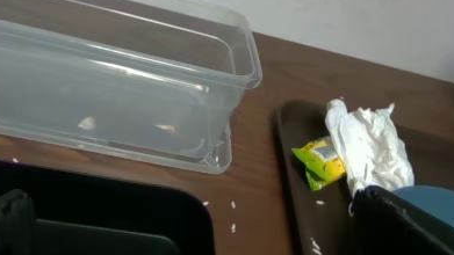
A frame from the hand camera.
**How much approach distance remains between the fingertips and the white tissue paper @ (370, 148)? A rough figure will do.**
22 centimetres

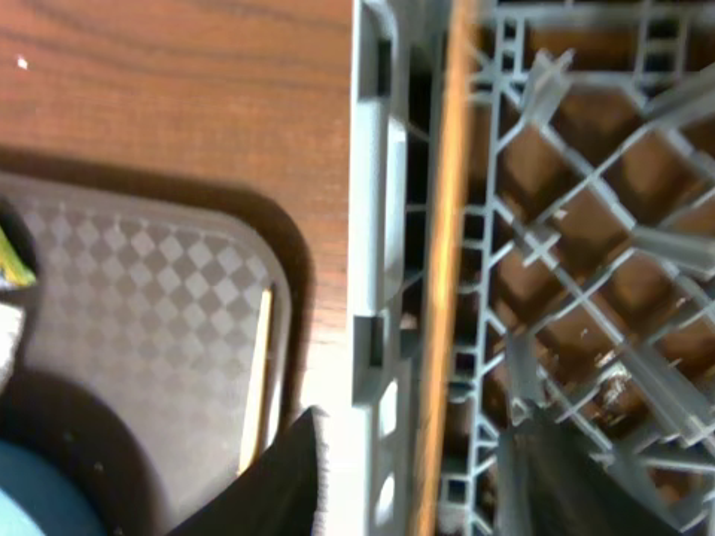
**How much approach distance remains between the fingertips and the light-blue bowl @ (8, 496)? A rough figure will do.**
10 centimetres

